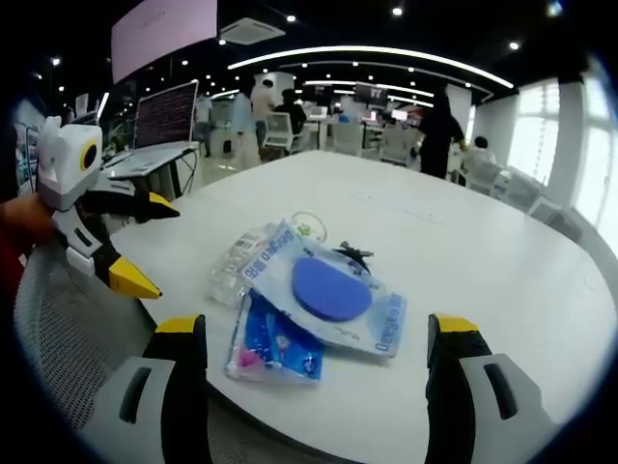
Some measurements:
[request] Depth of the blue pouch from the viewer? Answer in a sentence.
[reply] It's 7.0 inches away.
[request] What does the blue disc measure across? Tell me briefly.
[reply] 3.9 inches wide.
